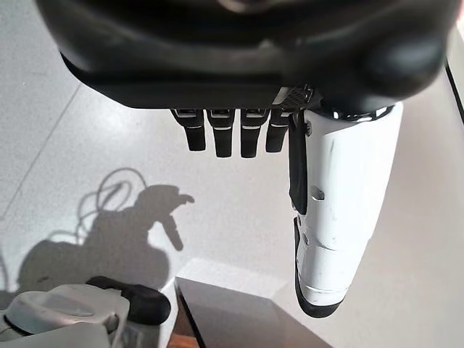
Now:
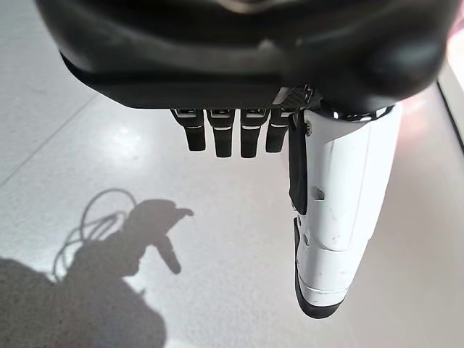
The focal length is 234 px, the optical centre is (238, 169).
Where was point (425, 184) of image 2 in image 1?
[407, 113]
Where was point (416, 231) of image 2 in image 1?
[397, 157]
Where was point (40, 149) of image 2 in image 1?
[57, 126]
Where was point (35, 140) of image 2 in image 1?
[51, 118]
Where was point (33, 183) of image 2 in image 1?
[60, 155]
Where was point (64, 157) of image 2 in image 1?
[79, 130]
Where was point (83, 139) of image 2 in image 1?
[90, 112]
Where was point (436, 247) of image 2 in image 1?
[415, 169]
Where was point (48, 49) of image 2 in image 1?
[35, 30]
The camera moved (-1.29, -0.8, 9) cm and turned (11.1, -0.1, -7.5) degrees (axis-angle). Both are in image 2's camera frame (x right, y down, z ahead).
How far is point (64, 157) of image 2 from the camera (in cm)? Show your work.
Match in image 1: (79, 130)
Lens distortion: small
Corrected for the turn = (79, 130) rotated by (-11.1, 0.1, 7.5) degrees = (86, 156)
Disparity in x = 86 − 64 = 22 px
Pixels from centre = 86 − 238 = -152 px
Depth = (focal length × move right − pixels from centre × move ahead) / disparity = (234 × (-1.29) − (-152) × 9) / 22 = (-301.86 − (-1368)) / 22 = 1066.14 / 22 = 48.5 cm
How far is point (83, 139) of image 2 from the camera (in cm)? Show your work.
Match in image 1: (90, 112)
Lens distortion: small
Corrected for the turn = (90, 112) rotated by (-11.1, 0.1, 7.5) degrees = (101, 140)
Disparity in x = 101 − 83 = 18 px
Pixels from centre = 101 − 238 = -137 px
Depth = (focal length × move right − pixels from centre × move ahead) / disparity = (234 × (-1.29) − (-137) × 9) / 18 = (-301.86 − (-1233)) / 18 = 931.14 / 18 = 51.7 cm
